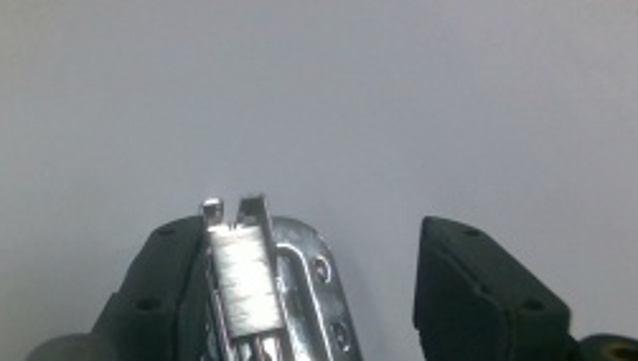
The spot at pixel (344, 136) closer than 0.1 meters to the lens?
Options: No | Yes
No

The stapler near (285, 354) closer than 0.3 meters to the lens?
Options: Yes | No
Yes

The spot at pixel (603, 245) closer than 0.08 meters to the lens?
Options: Yes | No
No

The spot at pixel (563, 308) closer than 0.04 meters to the lens?
Options: Yes | No
No

The spot at pixel (504, 161) closer than 0.43 meters to the lens?
Options: No | Yes
Yes

The spot at pixel (580, 108) closer than 0.49 meters to the lens?
Options: Yes | No
Yes

